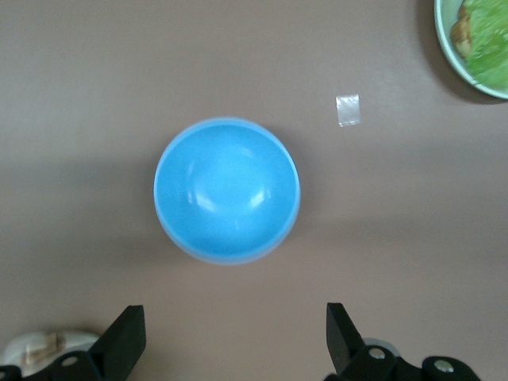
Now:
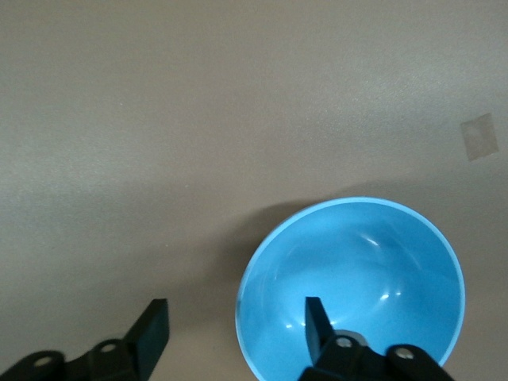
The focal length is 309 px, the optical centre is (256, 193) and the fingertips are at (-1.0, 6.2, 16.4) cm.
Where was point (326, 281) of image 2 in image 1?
[223, 181]
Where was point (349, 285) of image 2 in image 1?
[237, 186]
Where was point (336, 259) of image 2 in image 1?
[231, 167]
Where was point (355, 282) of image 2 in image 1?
[242, 186]
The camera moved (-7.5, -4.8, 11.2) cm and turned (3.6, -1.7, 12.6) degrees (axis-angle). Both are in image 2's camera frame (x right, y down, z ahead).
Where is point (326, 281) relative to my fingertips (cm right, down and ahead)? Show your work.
Same point in image 1: (223, 181)
Lens distortion: small
With the camera's turn undone = (223, 181) rotated by (-3.6, 1.7, -12.6) degrees = (232, 207)
Shift in x = 232 - 326 = -94 px
Pixels from centre = 232 - 256 = -24 px
Depth = (focal length × move right - pixels from centre × move ahead) / shift = (309 × (-7.5) - (-24) × 11.2) / (-94) = (-2317.5 - (-268.8)) / (-94) = -2048.7 / (-94) = 21.8 cm
Right of the camera = (x - centre x) × depth / focal length = (326 - 256) × 21.8 / 309 = 4.9 cm
Down from the camera = (y - centre y) × depth / focal length = (281 - 193) × 21.8 / 309 = 6.2 cm
Offset = (right, down, depth) - fingertips = (4.9, 6.2, 21.8) - (-1.0, 6.2, 16.4) = (5.9, 0.0, 5.4) cm
Between the fingers? no
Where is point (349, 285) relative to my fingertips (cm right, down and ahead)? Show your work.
Same point in image 1: (237, 186)
Lens distortion: small
With the camera's turn undone = (237, 186) rotated by (-3.6, 1.7, -12.6) degrees = (247, 209)
Shift in x = 247 - 349 = -102 px
Pixels from centre = 247 - 256 = -9 px
Depth = (focal length × move right - pixels from centre × move ahead) / shift = (309 × (-7.5) - (-9) × 11.2) / (-102) = (-2317.5 - (-100.8)) / (-102) = -2216.7 / (-102) = 21.7 cm
Right of the camera = (x - centre x) × depth / focal length = (349 - 256) × 21.7 / 309 = 6.5 cm
Down from the camera = (y - centre y) × depth / focal length = (285 - 193) × 21.7 / 309 = 6.5 cm
Offset = (right, down, depth) - fingertips = (6.5, 6.5, 21.7) - (-1.0, 6.2, 16.4) = (7.5, 0.3, 5.3) cm
Between the fingers? no
